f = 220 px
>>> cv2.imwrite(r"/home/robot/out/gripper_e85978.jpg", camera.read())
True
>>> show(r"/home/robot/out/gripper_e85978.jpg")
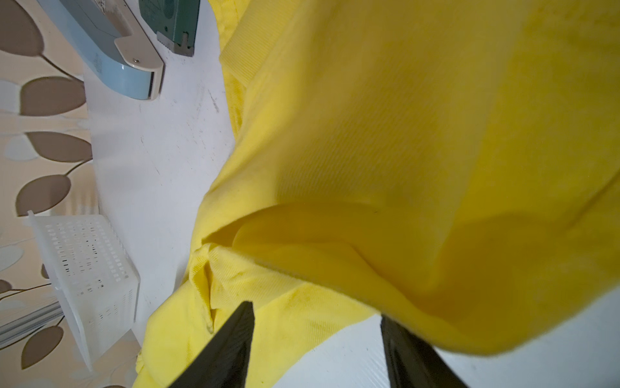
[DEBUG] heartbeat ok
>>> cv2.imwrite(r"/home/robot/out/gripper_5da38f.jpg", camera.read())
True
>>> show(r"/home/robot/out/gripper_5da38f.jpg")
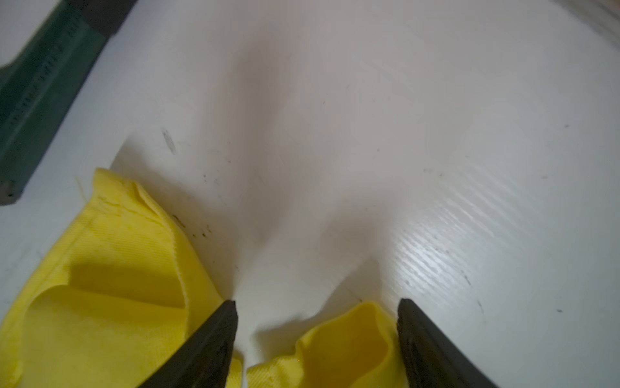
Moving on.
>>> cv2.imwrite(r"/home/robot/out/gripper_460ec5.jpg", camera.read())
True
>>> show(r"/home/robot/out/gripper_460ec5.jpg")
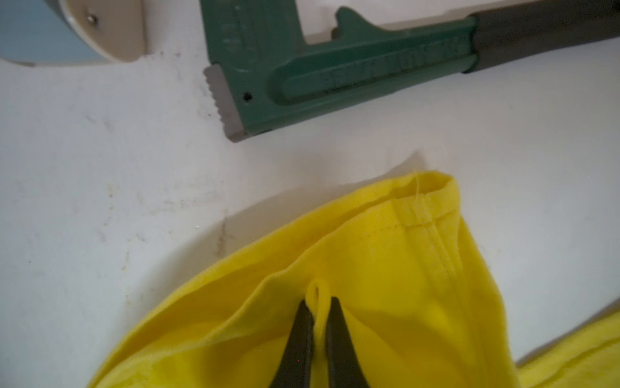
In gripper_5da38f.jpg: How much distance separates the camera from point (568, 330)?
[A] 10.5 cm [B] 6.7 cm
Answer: A
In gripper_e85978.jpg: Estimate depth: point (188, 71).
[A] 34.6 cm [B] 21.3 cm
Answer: B
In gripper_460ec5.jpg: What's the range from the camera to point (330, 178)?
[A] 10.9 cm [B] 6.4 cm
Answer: A
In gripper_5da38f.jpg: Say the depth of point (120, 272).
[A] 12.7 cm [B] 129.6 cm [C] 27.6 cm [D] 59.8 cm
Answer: A
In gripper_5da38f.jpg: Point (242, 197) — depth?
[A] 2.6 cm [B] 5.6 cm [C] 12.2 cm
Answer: C
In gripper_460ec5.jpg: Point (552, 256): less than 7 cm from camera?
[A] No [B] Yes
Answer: A
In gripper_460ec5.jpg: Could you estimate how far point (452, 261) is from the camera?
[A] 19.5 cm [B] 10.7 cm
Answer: B
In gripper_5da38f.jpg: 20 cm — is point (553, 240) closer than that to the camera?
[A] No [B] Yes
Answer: B
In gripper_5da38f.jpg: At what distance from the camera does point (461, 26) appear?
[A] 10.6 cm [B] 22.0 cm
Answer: A
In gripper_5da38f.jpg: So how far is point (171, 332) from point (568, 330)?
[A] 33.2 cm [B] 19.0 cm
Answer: B
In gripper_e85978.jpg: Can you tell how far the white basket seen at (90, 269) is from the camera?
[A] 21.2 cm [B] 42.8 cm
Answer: B
